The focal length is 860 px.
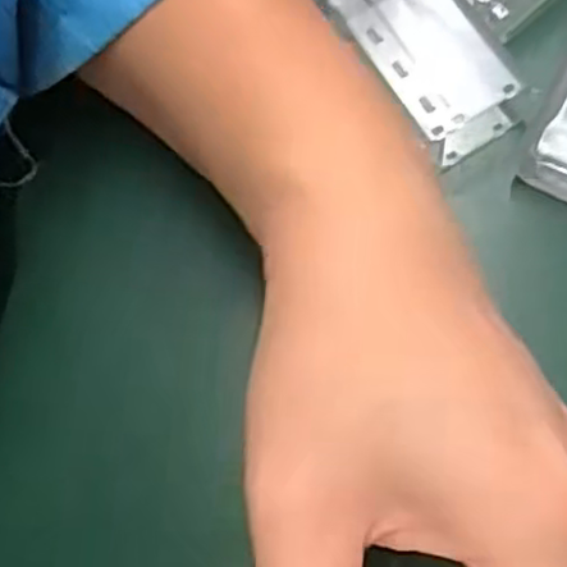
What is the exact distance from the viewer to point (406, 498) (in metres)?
0.15

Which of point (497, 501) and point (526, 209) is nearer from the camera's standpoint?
point (497, 501)

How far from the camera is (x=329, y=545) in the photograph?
157mm

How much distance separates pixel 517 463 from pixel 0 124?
0.16m

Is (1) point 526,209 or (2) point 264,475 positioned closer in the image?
(2) point 264,475

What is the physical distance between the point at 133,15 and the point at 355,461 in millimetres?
116

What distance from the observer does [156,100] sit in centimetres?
21.6

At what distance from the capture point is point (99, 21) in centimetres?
21.1

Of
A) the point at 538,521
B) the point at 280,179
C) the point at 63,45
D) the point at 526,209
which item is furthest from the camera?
the point at 526,209

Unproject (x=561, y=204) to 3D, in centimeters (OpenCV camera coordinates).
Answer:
(7.9, -2.3, 23.9)

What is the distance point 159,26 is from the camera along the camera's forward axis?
203 mm

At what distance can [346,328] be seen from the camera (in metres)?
0.16

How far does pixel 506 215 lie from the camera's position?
24.3 cm

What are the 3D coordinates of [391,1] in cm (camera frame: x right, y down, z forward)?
(3.0, -7.7, 23.8)

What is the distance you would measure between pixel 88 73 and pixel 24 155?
0.03 m

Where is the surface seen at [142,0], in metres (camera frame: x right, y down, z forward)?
(-0.031, -0.064, 0.204)

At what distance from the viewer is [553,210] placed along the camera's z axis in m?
0.24

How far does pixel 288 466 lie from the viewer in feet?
0.52

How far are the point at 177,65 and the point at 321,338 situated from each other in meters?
0.08

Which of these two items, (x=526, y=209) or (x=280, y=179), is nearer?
(x=280, y=179)

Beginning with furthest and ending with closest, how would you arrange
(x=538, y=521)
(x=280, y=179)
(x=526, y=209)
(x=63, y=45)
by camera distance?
(x=526, y=209) > (x=63, y=45) > (x=280, y=179) > (x=538, y=521)
